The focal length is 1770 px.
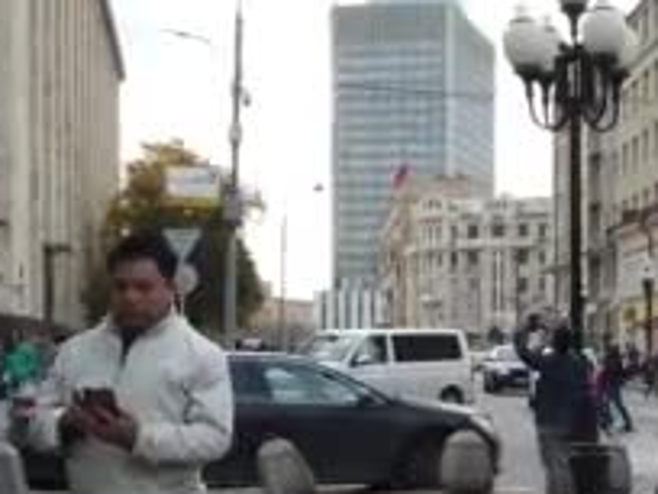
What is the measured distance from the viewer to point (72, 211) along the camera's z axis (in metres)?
79.6

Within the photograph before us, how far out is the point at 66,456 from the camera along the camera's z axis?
5503 millimetres

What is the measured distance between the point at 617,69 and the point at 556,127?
1.21 m

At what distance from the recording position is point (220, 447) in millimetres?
5493

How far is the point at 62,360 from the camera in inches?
220

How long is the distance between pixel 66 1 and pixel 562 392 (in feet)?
220

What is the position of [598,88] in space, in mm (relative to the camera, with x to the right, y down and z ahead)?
(2895, -1712, 19032)

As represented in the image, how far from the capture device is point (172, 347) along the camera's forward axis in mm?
5537

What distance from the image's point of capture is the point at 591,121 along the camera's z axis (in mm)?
18691

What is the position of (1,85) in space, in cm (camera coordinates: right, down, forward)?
(-988, -487, 5643)

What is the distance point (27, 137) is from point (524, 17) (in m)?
43.6

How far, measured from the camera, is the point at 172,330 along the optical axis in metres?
5.60

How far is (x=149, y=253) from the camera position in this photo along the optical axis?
563 cm

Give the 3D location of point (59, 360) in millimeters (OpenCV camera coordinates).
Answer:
(-827, 354, 5646)

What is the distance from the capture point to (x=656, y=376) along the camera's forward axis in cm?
5402
